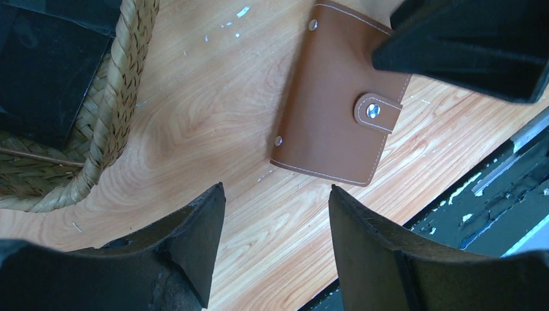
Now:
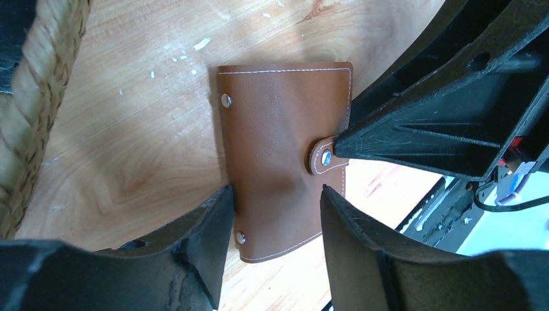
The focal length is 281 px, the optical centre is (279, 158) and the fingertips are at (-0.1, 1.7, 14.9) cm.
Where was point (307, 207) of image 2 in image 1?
[341, 148]
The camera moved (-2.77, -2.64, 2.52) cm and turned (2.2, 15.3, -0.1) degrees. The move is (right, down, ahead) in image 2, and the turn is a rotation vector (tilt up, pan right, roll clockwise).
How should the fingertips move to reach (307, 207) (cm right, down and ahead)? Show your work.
In image 1: (341, 148)
Lens distortion: small
With the camera's turn undone = (341, 148) rotated by (-2.2, -15.3, 0.1) degrees = (265, 159)
Parallax in y = 159 − 207 = -48 px
Pixels from centre = 159 − 158 = 1 px
Depth = (focal length × move down − pixels from centre × move ahead) ÷ parallax = (281 × (-2.64) − 1 × 2.52) ÷ (-48) = (-741.84 − 2.52) ÷ (-48) = -744.36 ÷ (-48) = 15.5 cm
Right of the camera = (x − centre x) × depth ÷ focal length = (307 − 279) × 15.5 ÷ 281 = 1.5 cm
Down from the camera = (y − centre y) × depth ÷ focal length = (207 − 158) × 15.5 ÷ 281 = 2.7 cm
From the fingertips = (right, down, depth) − fingertips = (1.5, 2.7, 15.5) − (-0.1, 1.7, 14.9) = (1.6, 1.0, 0.6) cm
Between the fingers? maybe
